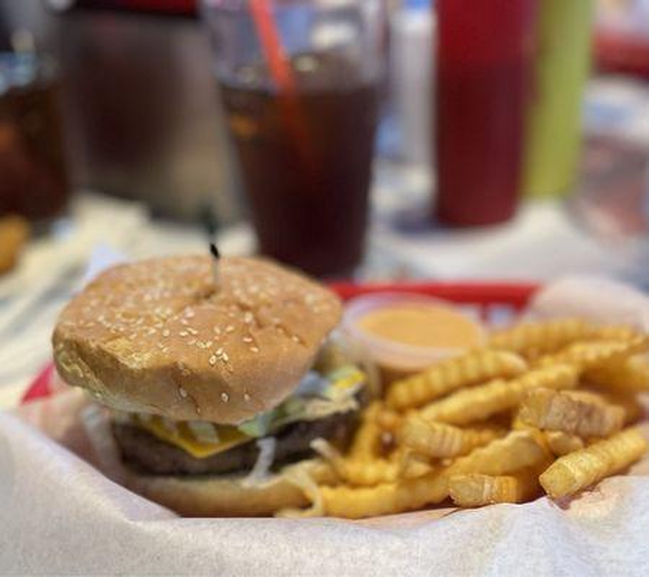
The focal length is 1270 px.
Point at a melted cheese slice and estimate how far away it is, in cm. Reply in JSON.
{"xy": [238, 436], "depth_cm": 48.7}
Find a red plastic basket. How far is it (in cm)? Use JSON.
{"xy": [351, 292], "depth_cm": 63.3}
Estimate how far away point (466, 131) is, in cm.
73.6
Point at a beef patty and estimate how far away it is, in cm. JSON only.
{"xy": [234, 457], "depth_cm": 49.0}
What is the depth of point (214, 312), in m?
0.489
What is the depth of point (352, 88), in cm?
66.4
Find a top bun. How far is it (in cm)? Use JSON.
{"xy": [193, 336], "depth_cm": 47.3}
